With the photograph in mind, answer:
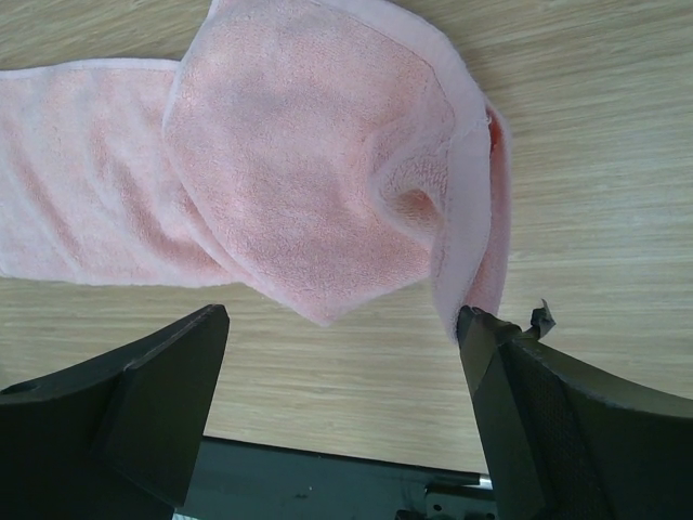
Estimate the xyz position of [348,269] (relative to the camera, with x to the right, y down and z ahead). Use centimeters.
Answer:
(0.0, 0.6, 27.7)

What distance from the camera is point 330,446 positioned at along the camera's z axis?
366mm

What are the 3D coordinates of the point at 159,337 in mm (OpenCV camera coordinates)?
(-48, 20, 107)

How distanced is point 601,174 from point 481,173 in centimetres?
8.3

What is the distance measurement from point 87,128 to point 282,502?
0.379 m

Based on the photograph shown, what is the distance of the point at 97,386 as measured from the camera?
0.074 meters

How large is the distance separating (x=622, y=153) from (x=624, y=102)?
26 millimetres

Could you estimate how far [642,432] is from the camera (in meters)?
0.056

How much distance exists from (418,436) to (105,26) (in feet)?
1.289

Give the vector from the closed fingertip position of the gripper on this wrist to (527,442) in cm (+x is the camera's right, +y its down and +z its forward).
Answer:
(4.2, 2.2, -5.8)

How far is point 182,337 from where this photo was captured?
10.9 centimetres

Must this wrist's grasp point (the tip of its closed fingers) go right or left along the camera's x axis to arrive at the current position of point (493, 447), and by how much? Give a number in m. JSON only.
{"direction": "right", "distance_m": 0.042}

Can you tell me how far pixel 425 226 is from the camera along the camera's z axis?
239 mm

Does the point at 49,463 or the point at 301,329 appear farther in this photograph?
the point at 301,329

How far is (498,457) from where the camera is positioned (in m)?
0.110

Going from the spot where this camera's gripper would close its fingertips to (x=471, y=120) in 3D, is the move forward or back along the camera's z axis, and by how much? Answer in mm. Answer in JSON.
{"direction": "forward", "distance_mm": 56}

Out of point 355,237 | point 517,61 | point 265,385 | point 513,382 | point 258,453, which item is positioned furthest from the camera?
point 258,453

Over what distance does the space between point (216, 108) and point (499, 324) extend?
0.244 metres

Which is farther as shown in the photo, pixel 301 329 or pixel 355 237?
pixel 301 329

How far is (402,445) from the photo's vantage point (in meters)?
0.339

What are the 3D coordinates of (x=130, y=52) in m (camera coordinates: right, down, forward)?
(-0.163, -0.155, 0.314)

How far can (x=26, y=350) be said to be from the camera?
0.485 meters

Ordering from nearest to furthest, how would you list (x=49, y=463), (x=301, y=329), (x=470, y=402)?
(x=49, y=463), (x=470, y=402), (x=301, y=329)

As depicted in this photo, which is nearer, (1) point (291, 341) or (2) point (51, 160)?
(1) point (291, 341)

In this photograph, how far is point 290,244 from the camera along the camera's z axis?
0.286m

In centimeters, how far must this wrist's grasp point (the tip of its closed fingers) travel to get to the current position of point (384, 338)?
17.2

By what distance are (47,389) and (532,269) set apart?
25.4 cm
